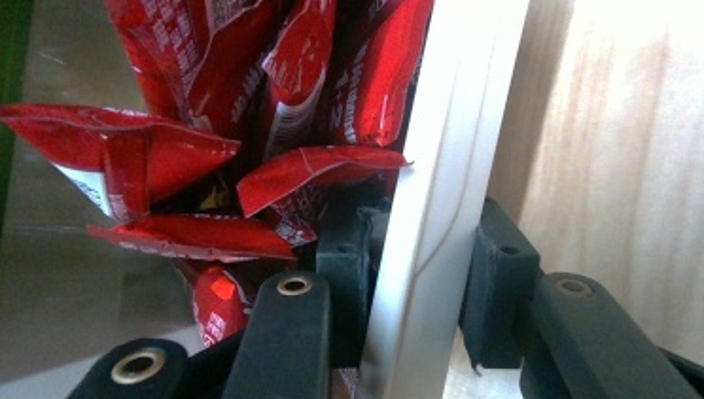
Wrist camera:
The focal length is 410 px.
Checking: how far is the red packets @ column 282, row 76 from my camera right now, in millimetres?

85 millimetres

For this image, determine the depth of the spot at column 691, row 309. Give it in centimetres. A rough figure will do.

8 centimetres

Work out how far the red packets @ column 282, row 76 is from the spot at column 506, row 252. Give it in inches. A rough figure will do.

2 inches

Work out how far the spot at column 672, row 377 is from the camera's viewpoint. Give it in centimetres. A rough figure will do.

5 centimetres

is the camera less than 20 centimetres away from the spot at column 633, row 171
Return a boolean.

true

